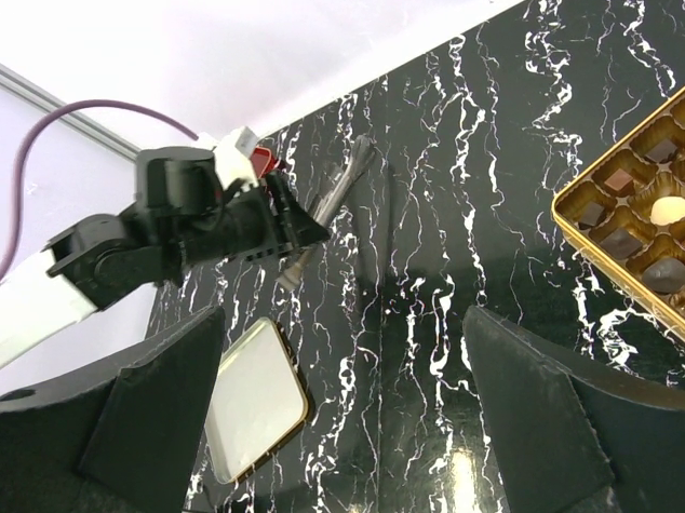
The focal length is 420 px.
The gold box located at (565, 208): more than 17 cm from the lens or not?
Yes.

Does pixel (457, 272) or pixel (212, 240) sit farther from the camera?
pixel (457, 272)

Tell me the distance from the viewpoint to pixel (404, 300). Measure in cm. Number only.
54.1

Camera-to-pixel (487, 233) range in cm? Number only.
50.7

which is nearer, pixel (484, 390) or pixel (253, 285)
pixel (484, 390)

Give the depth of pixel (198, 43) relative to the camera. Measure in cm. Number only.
75.4

